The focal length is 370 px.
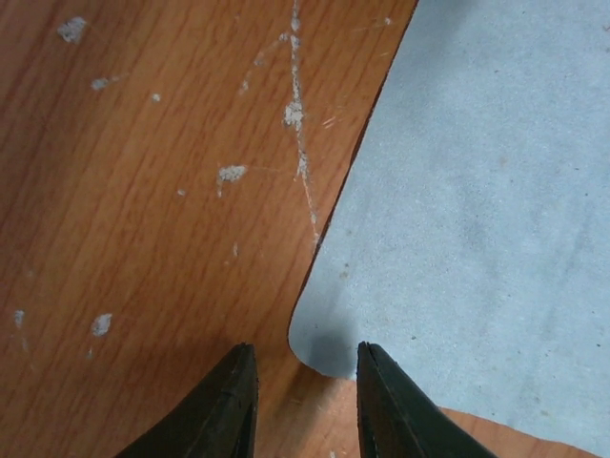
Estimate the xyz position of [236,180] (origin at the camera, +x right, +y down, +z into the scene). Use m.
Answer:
(-0.016, -0.012, 0.091)

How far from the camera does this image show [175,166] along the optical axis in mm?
89

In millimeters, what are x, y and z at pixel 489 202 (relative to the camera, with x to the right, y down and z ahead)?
(52, -8, 103)

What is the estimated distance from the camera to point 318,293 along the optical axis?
0.098m

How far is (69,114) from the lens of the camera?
0.083 m

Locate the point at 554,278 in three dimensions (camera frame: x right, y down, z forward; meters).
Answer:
(0.075, 0.014, 0.110)

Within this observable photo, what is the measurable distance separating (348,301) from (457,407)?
0.161 ft

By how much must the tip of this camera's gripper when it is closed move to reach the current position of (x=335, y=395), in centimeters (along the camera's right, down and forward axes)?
(0.8, 1.1, 0.8)

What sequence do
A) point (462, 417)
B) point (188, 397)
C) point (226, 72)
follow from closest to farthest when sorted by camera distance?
point (188, 397) < point (226, 72) < point (462, 417)

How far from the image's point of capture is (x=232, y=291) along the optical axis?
94mm

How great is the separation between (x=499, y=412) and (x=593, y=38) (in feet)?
0.365

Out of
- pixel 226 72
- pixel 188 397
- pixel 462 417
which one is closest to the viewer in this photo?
pixel 188 397

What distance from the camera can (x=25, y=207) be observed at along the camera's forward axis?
84mm

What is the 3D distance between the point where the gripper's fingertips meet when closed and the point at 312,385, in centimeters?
1.0

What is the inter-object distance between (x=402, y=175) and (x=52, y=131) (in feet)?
0.276

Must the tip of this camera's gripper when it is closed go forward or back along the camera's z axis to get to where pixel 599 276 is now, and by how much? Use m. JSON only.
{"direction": "forward", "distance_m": 0.018}

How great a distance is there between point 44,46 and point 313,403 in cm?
10.8

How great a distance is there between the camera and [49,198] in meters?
0.085

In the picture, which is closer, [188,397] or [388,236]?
[188,397]

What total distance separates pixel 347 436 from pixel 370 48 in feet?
0.343

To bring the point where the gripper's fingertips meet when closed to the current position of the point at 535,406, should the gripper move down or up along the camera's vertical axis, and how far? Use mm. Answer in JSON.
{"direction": "down", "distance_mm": 20}

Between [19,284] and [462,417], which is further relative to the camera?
[462,417]

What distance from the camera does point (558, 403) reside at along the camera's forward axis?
11.6 centimetres

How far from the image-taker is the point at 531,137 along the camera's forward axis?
0.103m

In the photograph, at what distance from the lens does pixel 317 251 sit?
0.097m

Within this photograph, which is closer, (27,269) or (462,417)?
(27,269)
